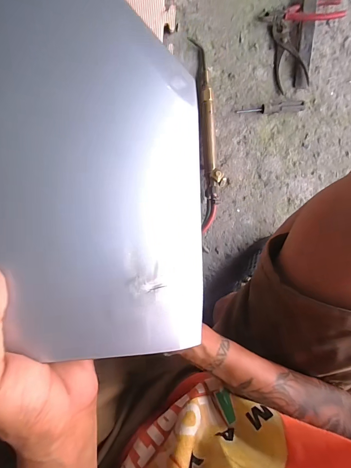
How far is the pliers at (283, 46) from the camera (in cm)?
59.5
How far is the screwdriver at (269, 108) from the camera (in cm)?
60.0
